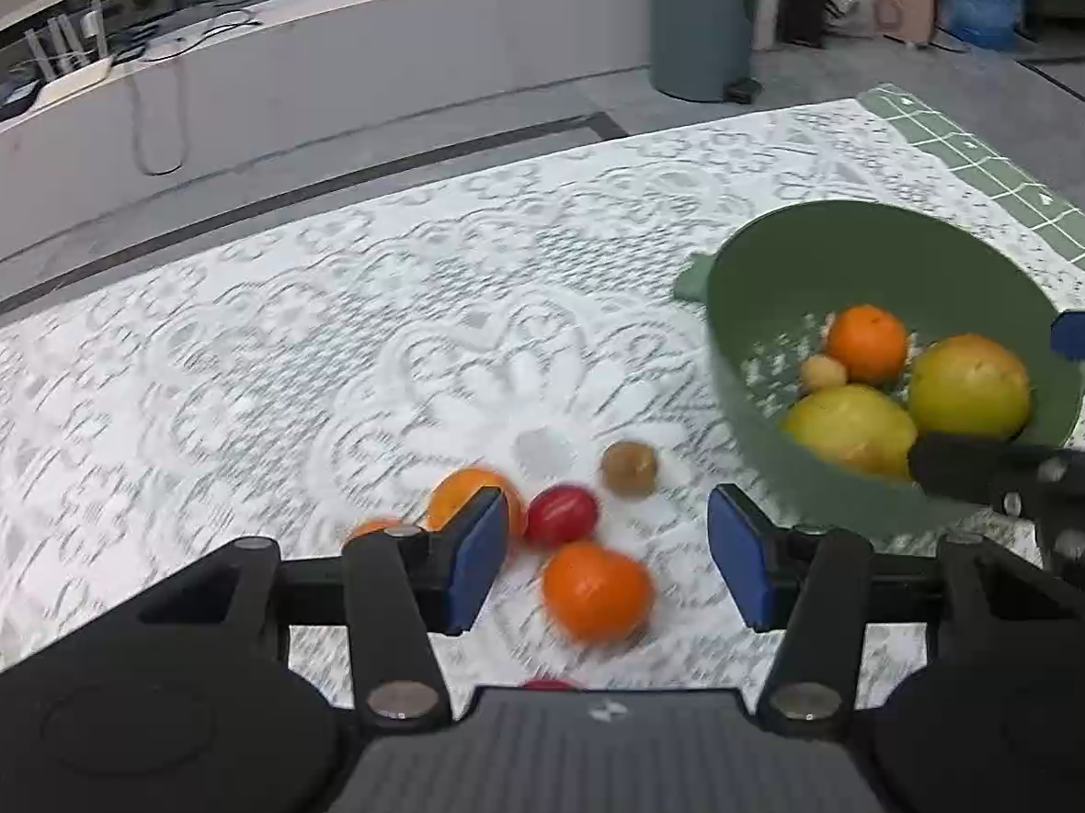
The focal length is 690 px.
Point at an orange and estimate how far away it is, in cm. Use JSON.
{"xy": [595, 592], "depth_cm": 25.5}
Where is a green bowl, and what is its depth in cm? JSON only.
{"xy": [810, 261], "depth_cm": 38.3}
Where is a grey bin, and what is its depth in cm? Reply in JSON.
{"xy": [702, 12], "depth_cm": 140.6}
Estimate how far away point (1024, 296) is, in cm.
32.8
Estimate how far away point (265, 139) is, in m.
1.37
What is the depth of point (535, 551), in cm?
30.8
